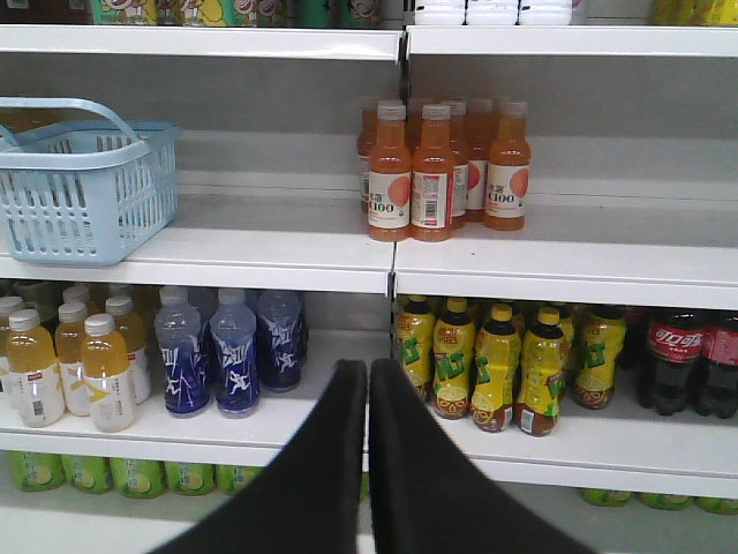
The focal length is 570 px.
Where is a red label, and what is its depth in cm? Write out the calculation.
Pixel: (670, 343)
Edges: (672, 362), (677, 329)
Size in pixels = √((677 - 672)² + (362 - 329)²) = 33 px
Real size ≈ 5.5 cm
Distance = focal length × real size / size in pixels = 570 × 5.5 / 33 = 95.0 cm
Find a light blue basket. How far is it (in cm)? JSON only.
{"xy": [88, 187], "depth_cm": 70.1}
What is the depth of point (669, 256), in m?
0.798
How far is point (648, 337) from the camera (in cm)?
93.2
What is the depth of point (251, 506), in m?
0.067
